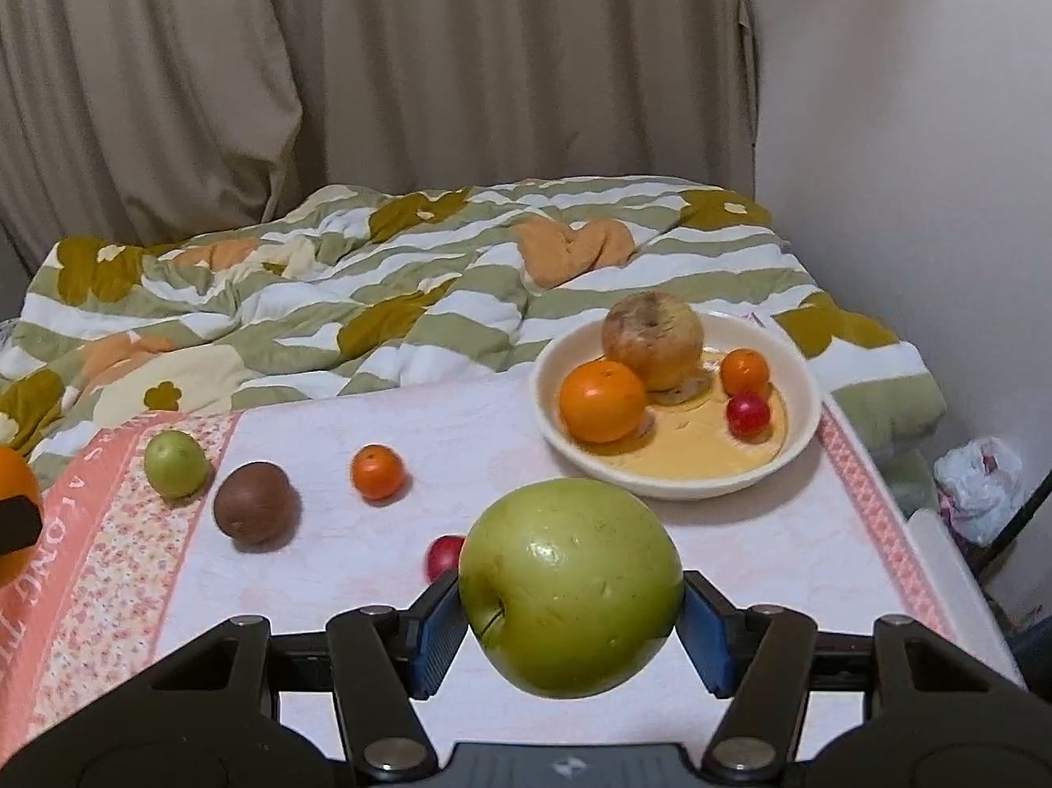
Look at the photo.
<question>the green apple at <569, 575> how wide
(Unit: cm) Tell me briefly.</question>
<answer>The green apple at <569, 575> is approximately 4.6 cm in width.</answer>
